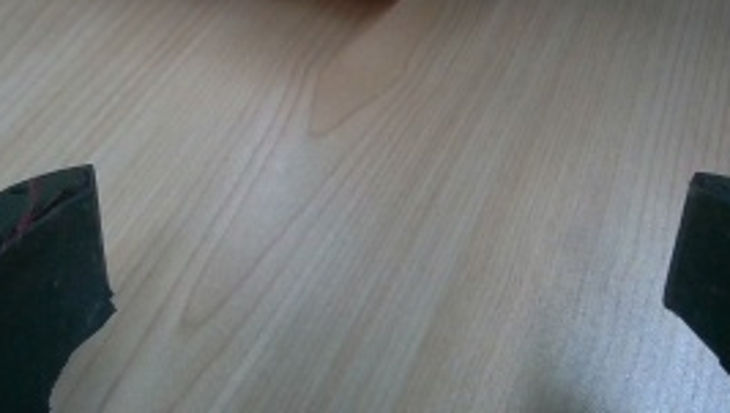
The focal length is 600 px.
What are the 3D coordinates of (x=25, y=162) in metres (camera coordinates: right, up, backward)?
(-0.093, 0.012, -0.157)

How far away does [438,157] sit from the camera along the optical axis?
0.15 metres

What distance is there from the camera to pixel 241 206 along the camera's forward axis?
146mm

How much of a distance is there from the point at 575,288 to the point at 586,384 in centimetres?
2.0

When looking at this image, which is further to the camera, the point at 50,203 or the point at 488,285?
the point at 488,285

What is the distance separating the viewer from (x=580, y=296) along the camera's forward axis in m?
0.13

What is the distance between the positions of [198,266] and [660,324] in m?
0.10

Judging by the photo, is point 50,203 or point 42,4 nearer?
point 50,203

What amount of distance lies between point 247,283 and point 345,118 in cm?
5.3

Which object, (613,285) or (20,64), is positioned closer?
(613,285)

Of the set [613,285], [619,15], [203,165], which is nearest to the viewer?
[613,285]

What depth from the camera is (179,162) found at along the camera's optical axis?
15.4 cm

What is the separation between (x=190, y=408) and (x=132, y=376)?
1.5 cm

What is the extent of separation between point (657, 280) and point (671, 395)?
0.080 ft

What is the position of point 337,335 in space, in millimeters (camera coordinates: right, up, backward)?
(-6, -27, -127)

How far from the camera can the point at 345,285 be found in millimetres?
133

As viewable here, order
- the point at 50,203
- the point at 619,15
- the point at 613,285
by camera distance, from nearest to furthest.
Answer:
the point at 50,203, the point at 613,285, the point at 619,15

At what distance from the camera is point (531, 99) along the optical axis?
162 millimetres

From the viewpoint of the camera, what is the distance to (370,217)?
0.14 meters

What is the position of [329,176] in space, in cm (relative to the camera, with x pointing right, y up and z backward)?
(-0.9, 0.8, -15.0)

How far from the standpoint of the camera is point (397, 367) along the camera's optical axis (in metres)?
0.12

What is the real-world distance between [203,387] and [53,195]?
0.198 ft

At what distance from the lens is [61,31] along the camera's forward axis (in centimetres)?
18.8
